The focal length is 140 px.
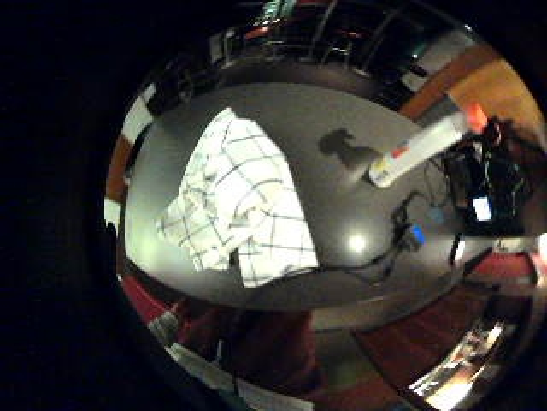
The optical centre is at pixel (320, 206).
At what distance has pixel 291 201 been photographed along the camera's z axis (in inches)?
10.24

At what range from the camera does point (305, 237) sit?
0.255 meters

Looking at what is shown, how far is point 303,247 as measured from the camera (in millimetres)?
250

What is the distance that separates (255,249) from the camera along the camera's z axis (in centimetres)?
22.7

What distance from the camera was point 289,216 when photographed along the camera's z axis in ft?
0.830

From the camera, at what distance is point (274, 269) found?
8.98 inches
